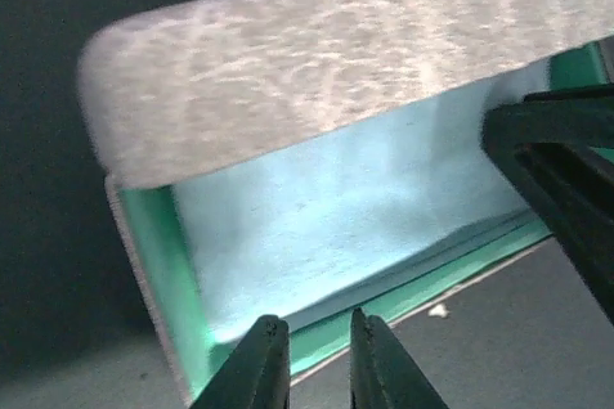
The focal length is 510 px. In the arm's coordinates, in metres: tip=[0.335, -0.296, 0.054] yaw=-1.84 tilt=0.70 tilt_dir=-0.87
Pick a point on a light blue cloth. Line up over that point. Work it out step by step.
Light blue cloth: at (313, 227)
Where the gripper would land: (259, 309)
Gap right in the picture ≈ 0.014 m
Gap up in the picture ≈ 0.021 m
Picture right, in the arm's axes = (cos(yaw), sin(yaw)) = (cos(-1.84), sin(-1.84)) = (-0.266, -0.964)
Picture up, in the arm's axes = (-sin(yaw), cos(yaw)) = (0.964, -0.266)
Move = gap right × picture right + gap up × picture up = 0.014 × (-0.266, -0.964) + 0.021 × (0.964, -0.266) = (0.017, -0.019) m
Target = tip + move = (0.335, -0.296) + (0.017, -0.019) = (0.352, -0.315) m
Distance to move = √(0.017² + (-0.019)²) = 0.025 m
Lined up before moving (within 0.02 m)? 0.025 ≥ 0.02, so no
